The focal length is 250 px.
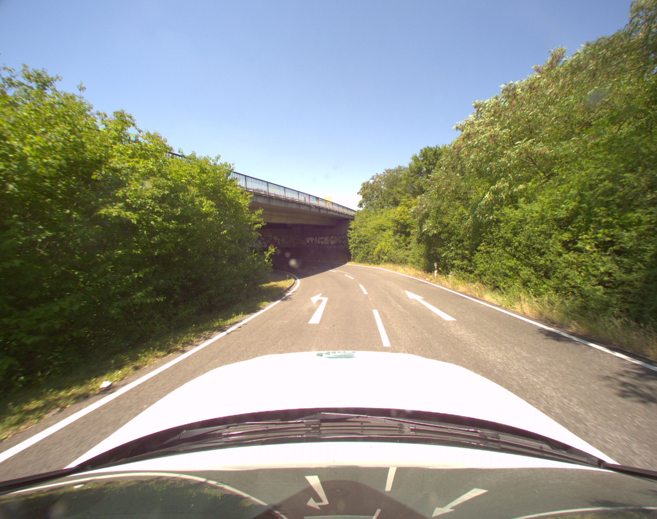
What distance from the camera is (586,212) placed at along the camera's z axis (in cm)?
564

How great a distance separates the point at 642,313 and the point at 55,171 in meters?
9.67

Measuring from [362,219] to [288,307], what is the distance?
26.4 meters

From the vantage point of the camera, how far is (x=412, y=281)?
1383 cm

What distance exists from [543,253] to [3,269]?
35.6ft

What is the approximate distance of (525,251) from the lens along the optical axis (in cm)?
729

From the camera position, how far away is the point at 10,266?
3.10 meters

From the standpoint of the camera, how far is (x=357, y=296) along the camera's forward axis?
32.1 feet

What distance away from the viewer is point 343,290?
460 inches

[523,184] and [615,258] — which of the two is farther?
[523,184]

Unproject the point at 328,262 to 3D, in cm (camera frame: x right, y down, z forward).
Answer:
(-63, 54, 3390)

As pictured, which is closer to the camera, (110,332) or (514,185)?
(110,332)

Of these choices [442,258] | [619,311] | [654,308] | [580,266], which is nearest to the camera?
[654,308]

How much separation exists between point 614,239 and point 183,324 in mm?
10079

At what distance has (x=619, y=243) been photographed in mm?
4852

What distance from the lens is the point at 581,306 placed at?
5.50 metres

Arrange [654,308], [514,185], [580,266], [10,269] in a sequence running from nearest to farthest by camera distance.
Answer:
[10,269] < [654,308] < [580,266] < [514,185]

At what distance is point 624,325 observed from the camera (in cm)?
418

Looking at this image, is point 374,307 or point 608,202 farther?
point 374,307

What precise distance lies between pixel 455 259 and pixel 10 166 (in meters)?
13.9

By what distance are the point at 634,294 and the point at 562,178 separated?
4.24 metres

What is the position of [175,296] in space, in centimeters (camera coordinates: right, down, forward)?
(-454, 109, 707)

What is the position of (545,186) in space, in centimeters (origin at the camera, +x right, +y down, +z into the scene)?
(697, -231, 808)
